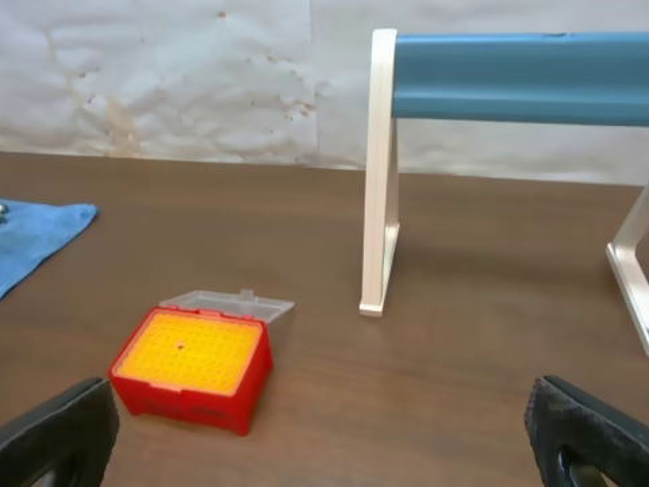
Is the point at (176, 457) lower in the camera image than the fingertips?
Yes.

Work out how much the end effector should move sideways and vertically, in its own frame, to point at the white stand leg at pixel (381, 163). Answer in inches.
It's 2.1 in right and 2.2 in down in the gripper's frame.

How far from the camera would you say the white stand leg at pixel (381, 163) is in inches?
About 16.6 in.

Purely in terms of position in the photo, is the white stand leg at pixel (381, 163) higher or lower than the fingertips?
The white stand leg at pixel (381, 163) is higher in the photo.

